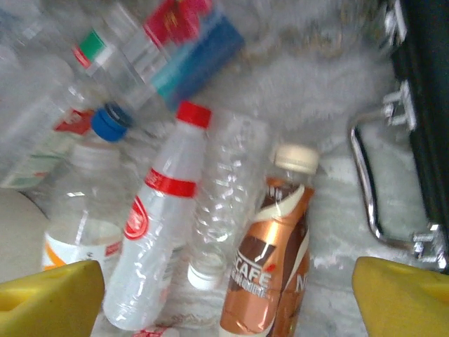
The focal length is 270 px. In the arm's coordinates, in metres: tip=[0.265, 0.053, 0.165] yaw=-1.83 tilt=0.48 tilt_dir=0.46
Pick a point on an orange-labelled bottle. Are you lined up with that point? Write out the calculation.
Orange-labelled bottle: at (74, 235)
Where the gripper would land: (277, 204)
Gap right in the picture ≈ -0.177 m
Gap up in the picture ≈ -0.035 m
Picture right, in the arm's axes = (cos(yaw), sin(yaw)) = (cos(-1.83), sin(-1.83)) = (-0.256, -0.967)
Picture up, in the arm's axes = (-sin(yaw), cos(yaw)) = (0.967, -0.256)
Move = gap right · picture right + gap up · picture up = -0.177 · (-0.256, -0.967) + (-0.035) · (0.967, -0.256) = (0.011, 0.180) m
Target = tip + move = (0.265, 0.053) + (0.011, 0.180) = (0.276, 0.233) m
Distance to move = √(0.011² + 0.180²) = 0.180 m
Lined up (within 0.02 m)? 0.180 ≥ 0.02, so no
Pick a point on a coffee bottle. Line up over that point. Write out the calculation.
Coffee bottle: at (271, 281)
Where the gripper would land: (277, 204)
Gap right in the picture ≈ -0.003 m
Gap up in the picture ≈ -0.051 m
Picture right, in the arm's axes = (cos(yaw), sin(yaw)) = (cos(-1.83), sin(-1.83)) = (-0.256, -0.967)
Picture up, in the arm's axes = (-sin(yaw), cos(yaw)) = (0.967, -0.256)
Move = gap right · picture right + gap up · picture up = -0.003 · (-0.256, -0.967) + (-0.051) · (0.967, -0.256) = (-0.049, 0.016) m
Target = tip + move = (0.265, 0.053) + (-0.049, 0.016) = (0.216, 0.069) m
Distance to move = √((-0.049)² + 0.016²) = 0.052 m
Lined up to begin with (within 0.02 m)? 0.052 ≥ 0.02, so no
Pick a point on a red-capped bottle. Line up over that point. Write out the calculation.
Red-capped bottle: at (158, 239)
Where the gripper would land: (277, 204)
Gap right in the picture ≈ -0.098 m
Gap up in the picture ≈ -0.034 m
Picture right, in the arm's axes = (cos(yaw), sin(yaw)) = (cos(-1.83), sin(-1.83)) = (-0.256, -0.967)
Picture up, in the arm's axes = (-sin(yaw), cos(yaw)) = (0.967, -0.256)
Move = gap right · picture right + gap up · picture up = -0.098 · (-0.256, -0.967) + (-0.034) · (0.967, -0.256) = (-0.008, 0.103) m
Target = tip + move = (0.265, 0.053) + (-0.008, 0.103) = (0.257, 0.156) m
Distance to move = √((-0.008)² + 0.103²) = 0.103 m
Lined up to begin with (within 0.02 m)? 0.103 ≥ 0.02, so no
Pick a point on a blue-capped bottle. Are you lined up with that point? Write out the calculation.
Blue-capped bottle: at (109, 123)
Where the gripper would land: (277, 204)
Gap right in the picture ≈ -0.140 m
Gap up in the picture ≈ 0.063 m
Picture right, in the arm's axes = (cos(yaw), sin(yaw)) = (cos(-1.83), sin(-1.83)) = (-0.256, -0.967)
Picture up, in the arm's axes = (-sin(yaw), cos(yaw)) = (0.967, -0.256)
Move = gap right · picture right + gap up · picture up = -0.140 · (-0.256, -0.967) + 0.063 · (0.967, -0.256) = (0.097, 0.119) m
Target = tip + move = (0.265, 0.053) + (0.097, 0.119) = (0.362, 0.172) m
Distance to move = √(0.097² + 0.119²) = 0.154 m
Lined up (within 0.02 m)? 0.154 ≥ 0.02, so no
